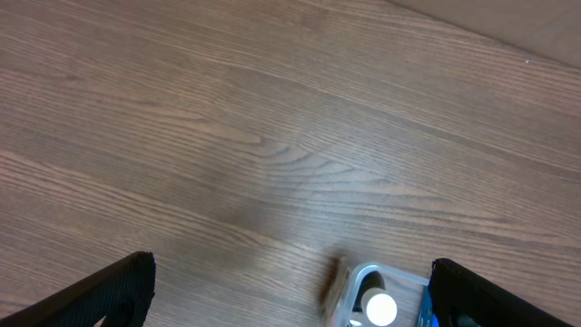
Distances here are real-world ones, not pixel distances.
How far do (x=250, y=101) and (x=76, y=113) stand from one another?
22.9 cm

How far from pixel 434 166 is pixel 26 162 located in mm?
546

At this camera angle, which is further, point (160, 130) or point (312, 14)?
point (312, 14)

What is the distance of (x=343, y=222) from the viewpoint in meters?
0.399

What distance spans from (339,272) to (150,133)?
12.15 inches

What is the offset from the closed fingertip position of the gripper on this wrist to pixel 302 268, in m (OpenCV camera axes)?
(0.015, 0.103, 0.294)

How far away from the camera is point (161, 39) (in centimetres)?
40.6

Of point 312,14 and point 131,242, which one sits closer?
point 131,242

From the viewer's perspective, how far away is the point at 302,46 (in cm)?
42.1

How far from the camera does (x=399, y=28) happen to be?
0.435 metres

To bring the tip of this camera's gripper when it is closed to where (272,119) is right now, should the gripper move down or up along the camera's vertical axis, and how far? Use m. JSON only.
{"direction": "up", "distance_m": 0.096}

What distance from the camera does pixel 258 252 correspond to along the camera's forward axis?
1.268 feet

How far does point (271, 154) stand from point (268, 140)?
0.067 feet

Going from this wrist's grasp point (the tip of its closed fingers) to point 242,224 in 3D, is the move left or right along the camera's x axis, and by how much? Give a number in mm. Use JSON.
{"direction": "left", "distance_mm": 64}

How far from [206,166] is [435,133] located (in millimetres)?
325

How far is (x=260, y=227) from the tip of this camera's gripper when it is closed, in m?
0.302

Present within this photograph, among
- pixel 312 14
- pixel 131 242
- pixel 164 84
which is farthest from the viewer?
pixel 312 14

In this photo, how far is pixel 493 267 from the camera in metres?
0.410

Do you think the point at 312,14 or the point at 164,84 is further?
the point at 312,14

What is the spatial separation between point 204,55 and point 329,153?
219mm

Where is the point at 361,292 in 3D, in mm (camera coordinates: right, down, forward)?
(70, 129, 297)

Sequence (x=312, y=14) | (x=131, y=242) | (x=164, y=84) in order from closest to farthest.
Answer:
(x=131, y=242), (x=164, y=84), (x=312, y=14)

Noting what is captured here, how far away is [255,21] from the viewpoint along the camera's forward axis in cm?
41.9

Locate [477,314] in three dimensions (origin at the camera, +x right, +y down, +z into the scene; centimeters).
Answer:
(4.6, 3.7, 7.2)

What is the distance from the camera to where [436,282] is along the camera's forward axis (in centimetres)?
9.2

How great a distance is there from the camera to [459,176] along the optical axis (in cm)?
41.9

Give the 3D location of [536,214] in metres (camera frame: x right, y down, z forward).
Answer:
(0.353, 0.073, 0.422)
